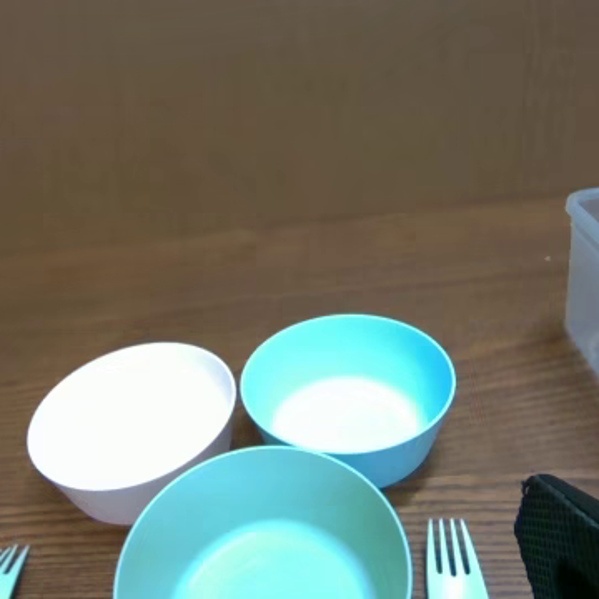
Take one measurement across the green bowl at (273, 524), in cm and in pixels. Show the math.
Real span ~ 11.4 cm
Edge pixels: (135, 522), (400, 522)
Span in the image = 400 - 135 = 265 px
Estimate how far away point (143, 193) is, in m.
0.60
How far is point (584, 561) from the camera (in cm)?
7.7
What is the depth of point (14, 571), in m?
0.27
